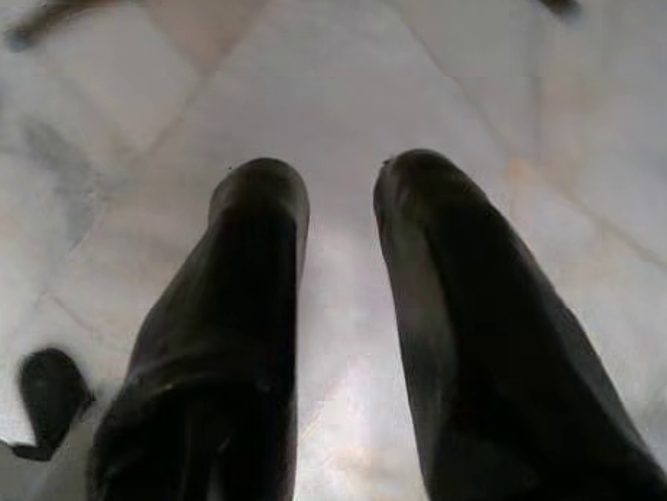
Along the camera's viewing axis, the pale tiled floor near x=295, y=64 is 67 cm out.
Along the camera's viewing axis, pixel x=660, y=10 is 78 cm out.
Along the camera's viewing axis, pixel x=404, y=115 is 68 cm out.
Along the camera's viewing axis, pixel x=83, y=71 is 66 cm out.
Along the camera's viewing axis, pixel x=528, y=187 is 69 cm out.
